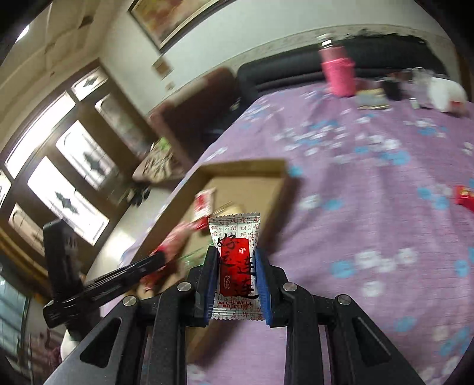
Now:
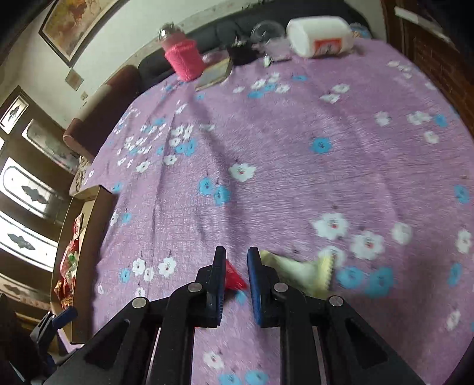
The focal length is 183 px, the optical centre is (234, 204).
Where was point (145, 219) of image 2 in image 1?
[372, 210]
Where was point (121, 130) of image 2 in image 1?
[262, 119]
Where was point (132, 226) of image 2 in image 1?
[351, 215]
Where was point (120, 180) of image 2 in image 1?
[297, 165]
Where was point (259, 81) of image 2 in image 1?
[420, 121]
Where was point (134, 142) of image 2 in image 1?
[299, 134]
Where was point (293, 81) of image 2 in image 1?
[444, 131]
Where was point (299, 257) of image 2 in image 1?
out of view
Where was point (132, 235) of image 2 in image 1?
[353, 225]
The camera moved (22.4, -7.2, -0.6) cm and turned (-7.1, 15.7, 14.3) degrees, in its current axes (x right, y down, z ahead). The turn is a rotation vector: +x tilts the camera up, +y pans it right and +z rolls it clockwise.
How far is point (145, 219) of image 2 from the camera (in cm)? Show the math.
In image 1: (372, 210)
Lens distortion: too large to triangulate
Depth by eye ≈ 22.0 cm
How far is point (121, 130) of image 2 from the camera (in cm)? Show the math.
In image 1: (262, 119)
Lens distortion: too large to triangulate
Depth by eye ≈ 43.3 cm
